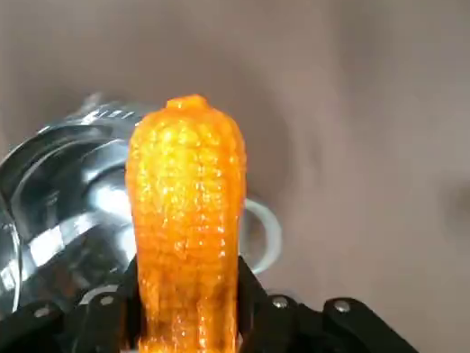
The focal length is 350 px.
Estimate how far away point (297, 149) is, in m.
0.406
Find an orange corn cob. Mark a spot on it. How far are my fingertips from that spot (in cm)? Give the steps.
Where the fingertips would meet: at (192, 267), depth ≈ 15.6 cm
Orange corn cob: at (187, 159), depth ≈ 11.2 cm
Ahead = object depth - fingertip depth = 11.2 - 15.6 = -4.4 cm
Right of the fingertips ≈ 0.1 cm
Down from the fingertips ≈ -5.0 cm
Straight-line distance = √(ahead² + right² + down²) = √((-4.4)² + 0.1² + (-5.0)²) = 6.7 cm
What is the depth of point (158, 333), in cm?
11.6
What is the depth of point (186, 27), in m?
0.401
